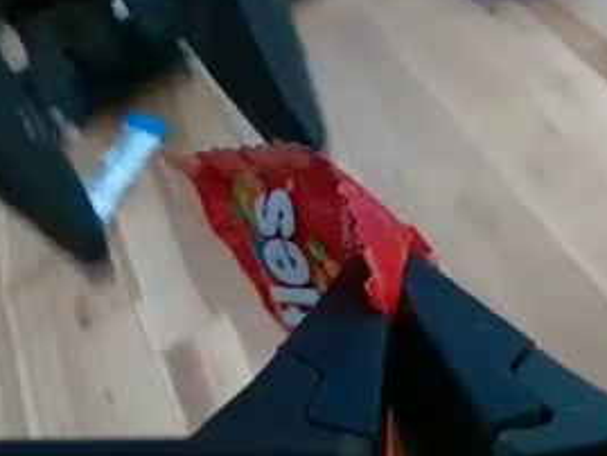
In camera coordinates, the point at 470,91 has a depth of 46.2 centimetres.
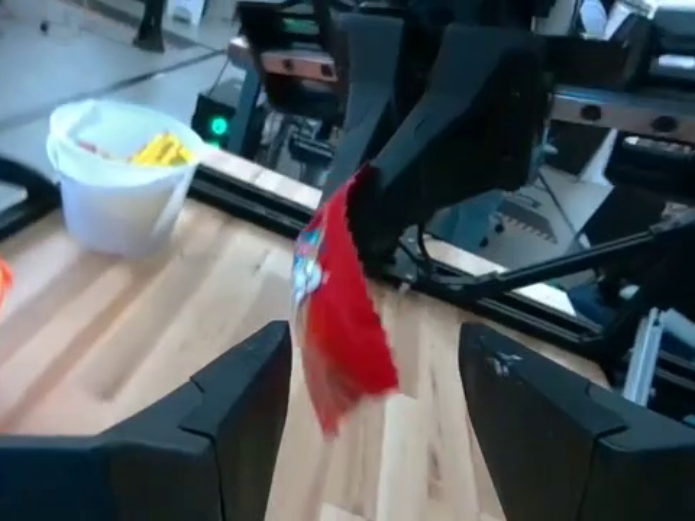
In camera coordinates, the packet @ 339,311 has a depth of 10.7 centimetres.
